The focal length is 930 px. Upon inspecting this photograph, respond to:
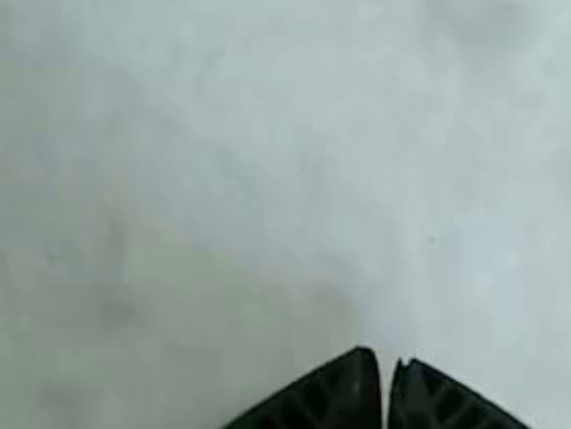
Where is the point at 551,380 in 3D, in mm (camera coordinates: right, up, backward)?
(44, -28, -151)

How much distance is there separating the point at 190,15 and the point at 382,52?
0.033 m

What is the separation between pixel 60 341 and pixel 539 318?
79mm

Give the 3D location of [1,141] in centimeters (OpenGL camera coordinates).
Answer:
(-4.6, 1.2, -16.7)

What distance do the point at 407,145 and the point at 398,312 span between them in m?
0.029

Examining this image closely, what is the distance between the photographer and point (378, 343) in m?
0.155

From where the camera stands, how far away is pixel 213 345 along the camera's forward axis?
158 mm

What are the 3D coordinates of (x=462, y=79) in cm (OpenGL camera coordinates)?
(3.1, 2.4, -16.1)

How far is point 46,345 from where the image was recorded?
16.0 centimetres

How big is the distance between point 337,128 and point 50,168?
4.8 cm

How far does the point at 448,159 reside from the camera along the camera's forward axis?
15.9 centimetres

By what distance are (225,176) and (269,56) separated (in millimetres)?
22

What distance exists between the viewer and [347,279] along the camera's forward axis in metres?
0.157

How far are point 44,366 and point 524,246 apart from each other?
0.269ft

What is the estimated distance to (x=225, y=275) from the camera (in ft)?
0.523

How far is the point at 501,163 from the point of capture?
0.158m

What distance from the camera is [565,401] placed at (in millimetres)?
150

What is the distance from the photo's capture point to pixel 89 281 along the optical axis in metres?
0.161
